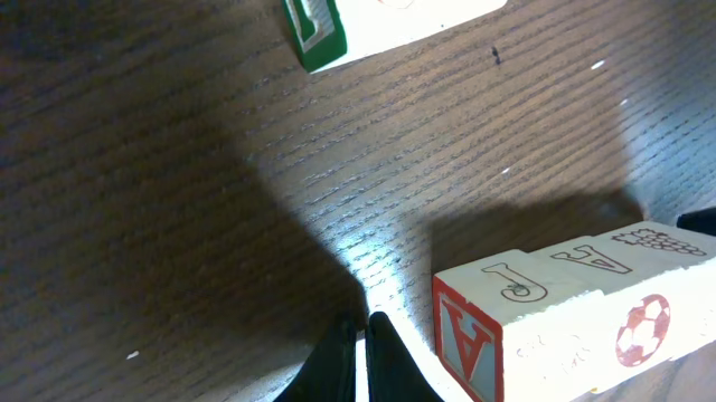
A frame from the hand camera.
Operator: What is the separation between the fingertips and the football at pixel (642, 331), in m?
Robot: 0.073 meters
